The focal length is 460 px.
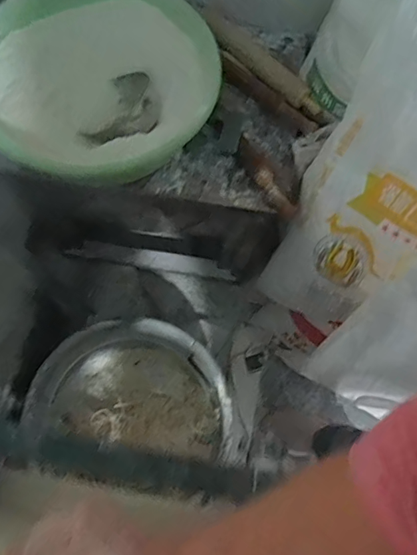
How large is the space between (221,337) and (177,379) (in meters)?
0.164

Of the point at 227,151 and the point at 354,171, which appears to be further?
the point at 227,151

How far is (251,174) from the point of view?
851mm

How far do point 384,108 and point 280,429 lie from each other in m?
0.768

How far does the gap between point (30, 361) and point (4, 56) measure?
23.96 inches

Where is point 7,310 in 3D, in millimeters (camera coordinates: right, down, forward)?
(-395, 64, 896)

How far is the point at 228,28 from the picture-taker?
3.062 ft

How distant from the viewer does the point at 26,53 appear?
0.805 m

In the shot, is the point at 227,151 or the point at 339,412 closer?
the point at 227,151

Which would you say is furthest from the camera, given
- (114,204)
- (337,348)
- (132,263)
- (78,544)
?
(132,263)

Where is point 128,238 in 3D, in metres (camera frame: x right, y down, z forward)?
(-0.212, -0.103, 1.212)

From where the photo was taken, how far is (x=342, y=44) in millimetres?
785

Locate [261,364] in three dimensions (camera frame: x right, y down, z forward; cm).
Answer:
(13.6, 22.3, 119.0)

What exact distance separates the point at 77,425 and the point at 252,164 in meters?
0.683

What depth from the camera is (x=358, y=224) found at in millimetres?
821

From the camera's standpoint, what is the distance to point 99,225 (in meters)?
1.177

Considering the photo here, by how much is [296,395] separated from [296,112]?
2.213ft

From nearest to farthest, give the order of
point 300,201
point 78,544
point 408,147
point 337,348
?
1. point 78,544
2. point 408,147
3. point 300,201
4. point 337,348

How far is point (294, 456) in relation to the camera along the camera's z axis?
1129 millimetres

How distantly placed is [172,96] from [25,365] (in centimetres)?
63.7

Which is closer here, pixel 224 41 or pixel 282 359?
pixel 224 41

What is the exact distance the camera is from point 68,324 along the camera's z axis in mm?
1101

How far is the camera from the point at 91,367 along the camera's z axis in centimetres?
109.2
